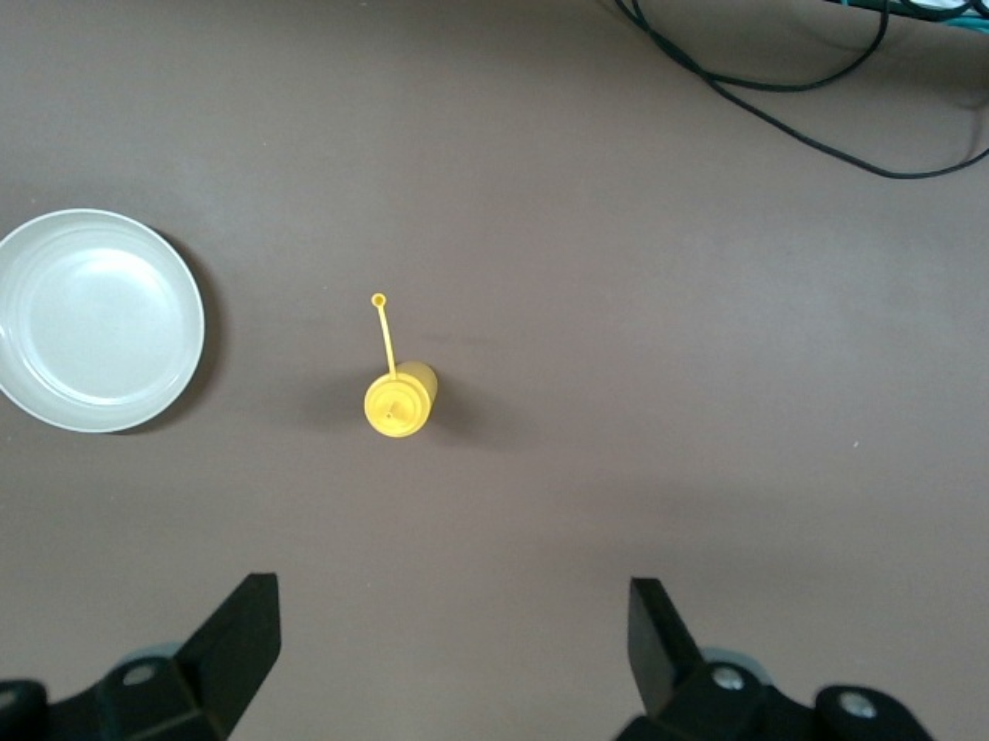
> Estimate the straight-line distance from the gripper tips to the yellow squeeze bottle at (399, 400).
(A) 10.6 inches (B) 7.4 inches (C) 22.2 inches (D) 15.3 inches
A
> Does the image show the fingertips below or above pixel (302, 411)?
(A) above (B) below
B
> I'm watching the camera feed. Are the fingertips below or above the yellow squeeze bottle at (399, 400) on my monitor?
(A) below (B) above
A
